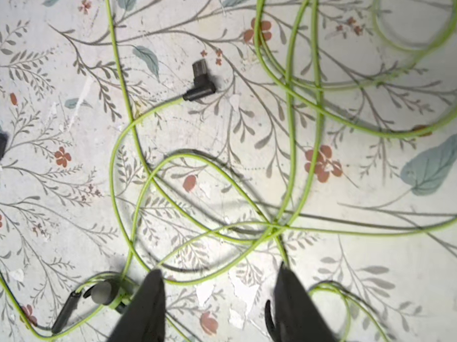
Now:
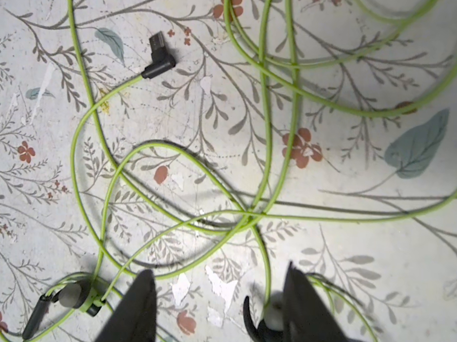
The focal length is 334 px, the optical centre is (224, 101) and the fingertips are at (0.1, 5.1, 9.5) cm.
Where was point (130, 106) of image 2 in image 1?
[163, 119]
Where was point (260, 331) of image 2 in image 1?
[277, 333]
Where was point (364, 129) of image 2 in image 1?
[382, 148]
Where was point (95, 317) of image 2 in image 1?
[121, 314]
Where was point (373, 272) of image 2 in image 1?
[388, 282]
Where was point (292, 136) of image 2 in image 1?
[315, 152]
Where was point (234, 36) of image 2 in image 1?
[262, 58]
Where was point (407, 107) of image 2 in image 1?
[422, 130]
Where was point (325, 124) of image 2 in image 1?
[345, 143]
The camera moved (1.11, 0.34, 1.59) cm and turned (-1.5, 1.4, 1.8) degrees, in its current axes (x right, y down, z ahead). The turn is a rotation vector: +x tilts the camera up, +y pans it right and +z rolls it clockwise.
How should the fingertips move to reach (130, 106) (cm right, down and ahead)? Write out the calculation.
In image 1: (163, 119)
Lens distortion: small
Without the rotation = (163, 119) rotated by (1.5, -1.4, -1.8) degrees = (155, 112)
Parallax in x = 155 − 130 = 25 px
Pixels from centre = 155 − 224 = -69 px
Depth = (focal length × move right − pixels from centre × move ahead) / parallax = (334 × 1.11 − (-69) × 1.59) / 25 = (370.74 − (-109.71)) / 25 = 480.45 / 25 = 19.2 cm
Right of the camera = (x − centre x) × depth / focal length = (130 − 224) × 19.2 / 334 = -5.4 cm
Down from the camera = (y − centre y) × depth / focal length = (106 − 101) × 19.2 / 334 = 0.3 cm
From the fingertips = (right, down, depth) − fingertips = (-5.4, 0.3, 19.2) − (0.1, 5.1, 9.5) = (-5.5, -4.8, 9.7) cm
Between the fingers? no
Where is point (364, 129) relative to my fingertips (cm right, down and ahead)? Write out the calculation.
In image 1: (382, 148)
Lens distortion: small
Without the rotation = (382, 148) rotated by (1.5, -1.4, -1.8) degrees = (373, 134)
Parallax in x = 373 − 364 = 9 px, too small to triangulate
Estimated depth ≈ 15.3 cm
Right of the camera = (x − centre x) × depth / focal length = (364 − 224) × 15.3 / 334 = 6.4 cm
Down from the camera = (y − centre y) × depth / focal length = (129 − 101) × 15.3 / 334 = 1.3 cm
From the fingertips = (right, down, depth) − fingertips = (6.4, 1.3, 15.3) − (0.1, 5.1, 9.5) = (6.3, -3.8, 5.8) cm
Between the fingers? no
